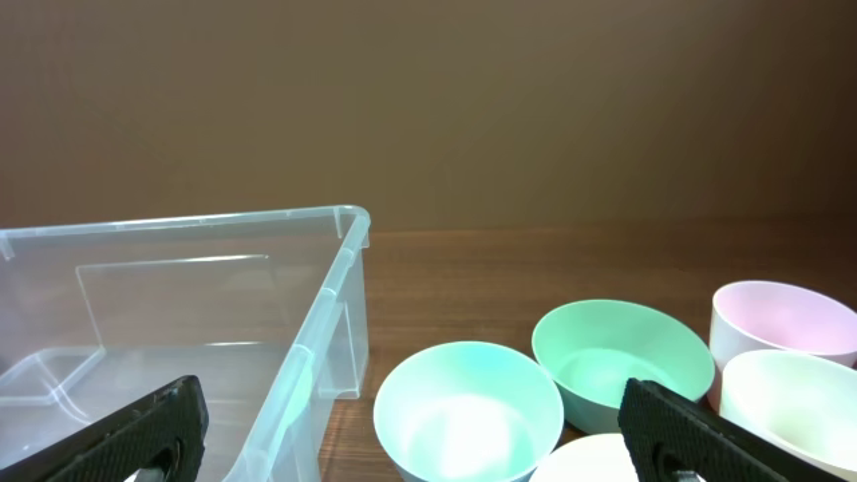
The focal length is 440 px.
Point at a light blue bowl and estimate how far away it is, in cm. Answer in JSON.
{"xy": [468, 410], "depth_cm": 32.4}
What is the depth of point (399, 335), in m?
0.419
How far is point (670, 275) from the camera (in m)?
0.474
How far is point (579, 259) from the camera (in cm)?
52.4
